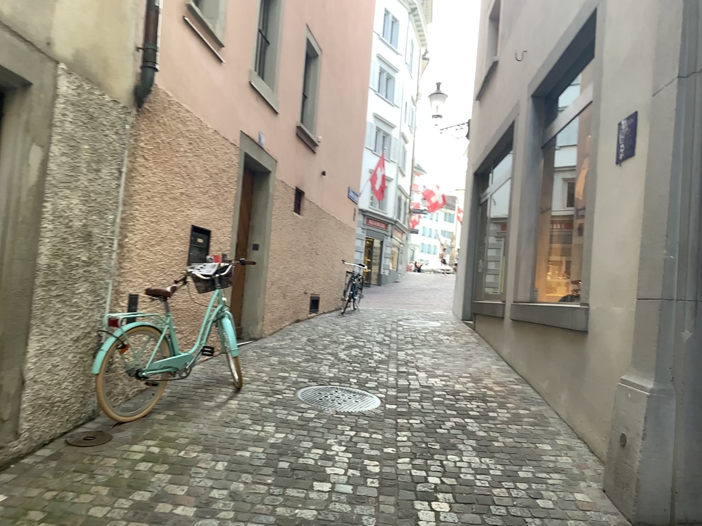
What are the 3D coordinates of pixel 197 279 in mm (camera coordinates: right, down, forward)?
(-1197, 131, 4727)

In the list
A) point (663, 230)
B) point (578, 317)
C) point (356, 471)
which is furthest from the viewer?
point (578, 317)

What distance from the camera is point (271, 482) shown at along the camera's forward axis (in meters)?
3.09

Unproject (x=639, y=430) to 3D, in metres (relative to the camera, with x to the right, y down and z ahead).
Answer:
(1.48, 0.84, 2.94)

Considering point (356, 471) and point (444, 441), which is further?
point (444, 441)

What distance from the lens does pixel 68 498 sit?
2.74 m

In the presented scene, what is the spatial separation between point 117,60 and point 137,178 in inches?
32.0

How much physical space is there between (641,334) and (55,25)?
3597 mm

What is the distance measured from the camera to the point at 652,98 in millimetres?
3336

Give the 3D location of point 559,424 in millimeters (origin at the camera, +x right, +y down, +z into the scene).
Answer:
(1570, 1185, 4289)

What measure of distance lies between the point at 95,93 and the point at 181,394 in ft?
7.51

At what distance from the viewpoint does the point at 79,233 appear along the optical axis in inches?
141

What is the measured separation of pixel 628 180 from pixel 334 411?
8.47ft

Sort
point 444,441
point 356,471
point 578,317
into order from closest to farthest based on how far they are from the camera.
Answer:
point 356,471 < point 444,441 < point 578,317

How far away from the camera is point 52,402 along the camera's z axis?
3443 mm

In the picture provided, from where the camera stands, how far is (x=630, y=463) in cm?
297

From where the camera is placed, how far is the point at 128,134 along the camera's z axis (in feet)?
13.4

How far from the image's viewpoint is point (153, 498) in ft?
9.21

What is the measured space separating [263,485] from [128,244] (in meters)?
2.08

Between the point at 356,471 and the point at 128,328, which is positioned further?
the point at 128,328

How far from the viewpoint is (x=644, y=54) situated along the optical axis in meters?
3.52

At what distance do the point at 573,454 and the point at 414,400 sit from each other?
4.77ft

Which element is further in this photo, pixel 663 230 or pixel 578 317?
pixel 578 317
